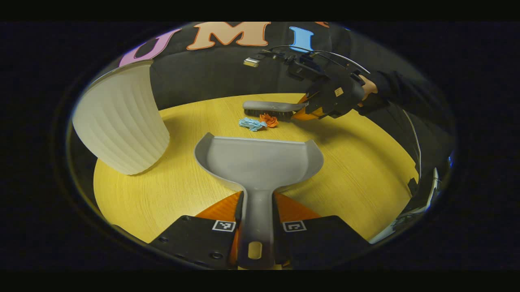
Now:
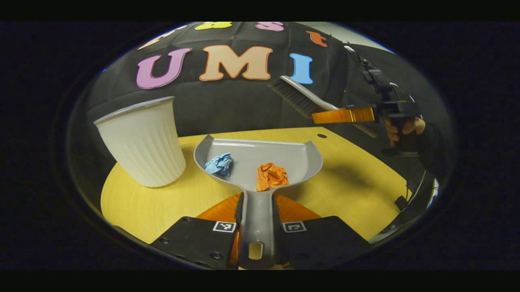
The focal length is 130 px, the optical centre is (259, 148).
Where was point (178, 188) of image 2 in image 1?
[162, 172]
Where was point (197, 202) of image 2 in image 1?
[188, 189]
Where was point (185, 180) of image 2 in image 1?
[170, 159]
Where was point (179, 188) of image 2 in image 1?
[164, 171]
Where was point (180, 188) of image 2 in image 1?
[166, 172]
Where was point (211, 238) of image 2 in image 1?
on the gripper
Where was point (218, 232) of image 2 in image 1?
on the gripper
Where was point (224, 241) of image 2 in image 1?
on the gripper
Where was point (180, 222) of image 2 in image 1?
on the gripper
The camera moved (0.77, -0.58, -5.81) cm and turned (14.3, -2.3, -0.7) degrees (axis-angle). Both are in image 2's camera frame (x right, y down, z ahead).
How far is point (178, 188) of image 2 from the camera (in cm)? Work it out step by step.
Match in image 1: (162, 172)
Lens distortion: too large to triangulate
Depth by eye ≈ 24.8 cm
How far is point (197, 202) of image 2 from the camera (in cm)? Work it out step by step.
Match in image 1: (188, 189)
Lens distortion: too large to triangulate
Depth by eye ≈ 22.4 cm
